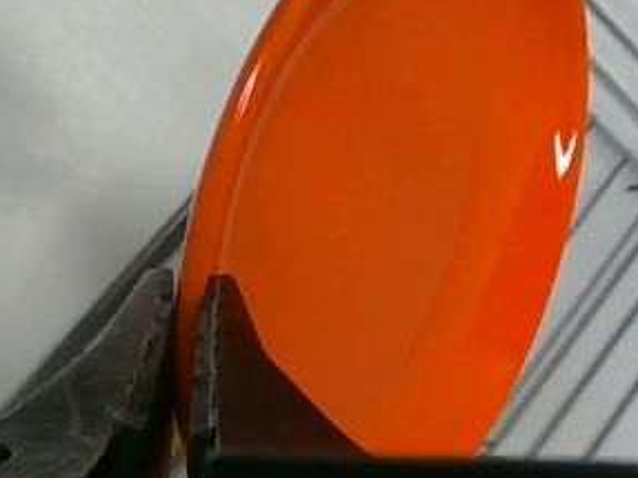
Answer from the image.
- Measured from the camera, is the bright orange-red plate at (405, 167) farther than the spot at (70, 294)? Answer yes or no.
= no
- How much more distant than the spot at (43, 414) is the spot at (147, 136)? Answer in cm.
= 38.1
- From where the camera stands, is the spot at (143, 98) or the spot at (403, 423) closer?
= spot at (403, 423)
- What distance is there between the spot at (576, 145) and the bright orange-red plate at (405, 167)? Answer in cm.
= 5.8
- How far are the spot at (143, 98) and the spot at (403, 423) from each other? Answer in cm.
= 29.3
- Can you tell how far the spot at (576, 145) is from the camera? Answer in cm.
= 23.7
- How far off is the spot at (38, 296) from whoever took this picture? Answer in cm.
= 44.2
